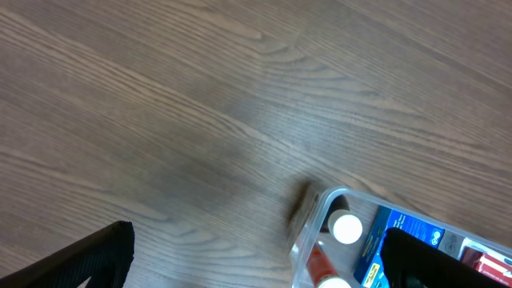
**Question:** Give the along-axis distance from the fingertip plane to the blue box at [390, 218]. (Unit: inches) Tell me briefly.
**Answer:** About 7.7 inches, forward only.

**Question:** Is the blue box left or right of the gripper, and by how much? (Unit: inches) Tell me briefly.
**Answer:** 7.0 inches right, approximately.

